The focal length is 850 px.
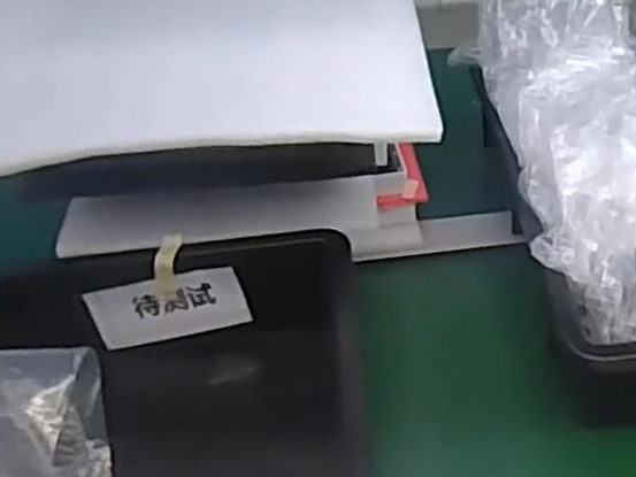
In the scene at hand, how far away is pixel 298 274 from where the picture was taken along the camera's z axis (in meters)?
0.597

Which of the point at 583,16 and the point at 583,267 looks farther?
the point at 583,16

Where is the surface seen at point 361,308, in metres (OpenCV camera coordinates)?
(0.038, 0.058, 0.704)

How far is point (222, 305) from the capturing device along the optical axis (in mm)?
619

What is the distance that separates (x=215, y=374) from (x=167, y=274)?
8.6cm

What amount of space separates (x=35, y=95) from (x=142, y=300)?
0.500ft

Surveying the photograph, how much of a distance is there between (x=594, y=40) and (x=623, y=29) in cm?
3.9

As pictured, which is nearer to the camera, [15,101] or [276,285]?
[15,101]

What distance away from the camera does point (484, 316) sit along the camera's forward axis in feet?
2.456

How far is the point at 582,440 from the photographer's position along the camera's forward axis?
0.541 metres

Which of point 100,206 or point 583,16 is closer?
point 100,206

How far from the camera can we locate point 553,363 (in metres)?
0.555

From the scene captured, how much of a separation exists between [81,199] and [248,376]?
0.574ft

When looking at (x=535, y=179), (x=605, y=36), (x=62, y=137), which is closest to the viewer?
(x=62, y=137)

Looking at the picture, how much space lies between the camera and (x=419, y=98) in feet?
1.724

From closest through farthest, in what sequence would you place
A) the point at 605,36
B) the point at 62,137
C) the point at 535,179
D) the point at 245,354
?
the point at 62,137
the point at 535,179
the point at 245,354
the point at 605,36

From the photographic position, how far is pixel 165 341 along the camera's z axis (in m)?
0.627

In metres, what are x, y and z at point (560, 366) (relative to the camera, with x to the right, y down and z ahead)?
(0.164, 0.086, 0.549)

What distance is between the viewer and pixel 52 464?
351mm

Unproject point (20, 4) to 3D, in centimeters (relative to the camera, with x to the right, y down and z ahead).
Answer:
(-21.9, -17.6, 70.0)

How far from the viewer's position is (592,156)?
55.0cm

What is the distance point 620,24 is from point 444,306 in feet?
0.986

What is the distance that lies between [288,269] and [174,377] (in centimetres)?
12.2
